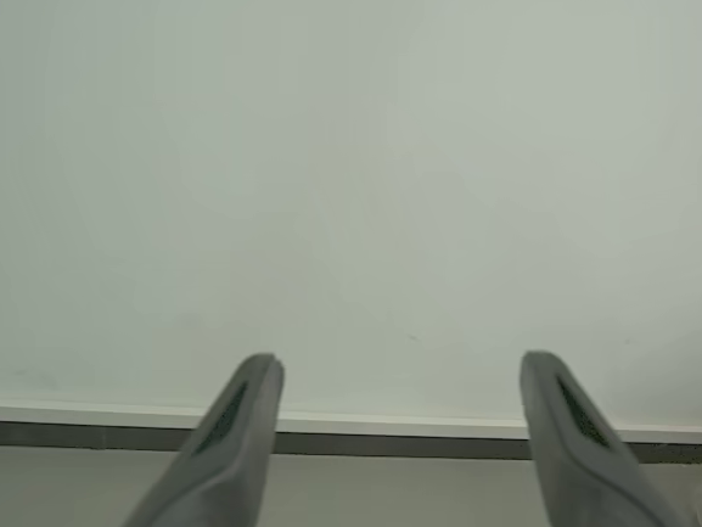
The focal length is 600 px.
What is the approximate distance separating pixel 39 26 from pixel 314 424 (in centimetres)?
52.7

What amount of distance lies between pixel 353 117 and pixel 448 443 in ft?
1.52

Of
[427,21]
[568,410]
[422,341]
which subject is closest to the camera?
[568,410]

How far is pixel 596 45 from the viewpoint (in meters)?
0.62

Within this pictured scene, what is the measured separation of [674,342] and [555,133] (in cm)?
35.9

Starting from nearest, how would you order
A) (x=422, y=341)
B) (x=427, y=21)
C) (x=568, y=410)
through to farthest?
(x=568, y=410) → (x=427, y=21) → (x=422, y=341)

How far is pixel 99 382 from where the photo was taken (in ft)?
2.38

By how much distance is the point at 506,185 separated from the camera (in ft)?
2.20

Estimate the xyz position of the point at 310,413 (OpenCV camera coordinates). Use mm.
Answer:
(-52, 199, 773)

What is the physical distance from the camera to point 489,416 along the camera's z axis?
0.81m

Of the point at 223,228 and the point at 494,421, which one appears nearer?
the point at 223,228

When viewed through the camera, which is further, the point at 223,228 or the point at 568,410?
the point at 223,228

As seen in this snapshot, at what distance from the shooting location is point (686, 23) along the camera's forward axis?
613 millimetres

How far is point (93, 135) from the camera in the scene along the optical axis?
2.009ft

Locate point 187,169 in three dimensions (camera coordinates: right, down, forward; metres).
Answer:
(-0.166, -0.095, 0.633)

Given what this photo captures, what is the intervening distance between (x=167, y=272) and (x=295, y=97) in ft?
0.78

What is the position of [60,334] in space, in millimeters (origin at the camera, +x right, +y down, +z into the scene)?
(-335, 83, 695)

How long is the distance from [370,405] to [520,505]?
0.24 metres

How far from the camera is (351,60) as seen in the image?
60.4cm

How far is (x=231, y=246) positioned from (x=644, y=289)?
0.52m

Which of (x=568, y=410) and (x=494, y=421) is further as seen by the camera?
(x=494, y=421)

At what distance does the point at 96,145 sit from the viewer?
24.27 inches

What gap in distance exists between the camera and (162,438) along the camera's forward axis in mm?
757
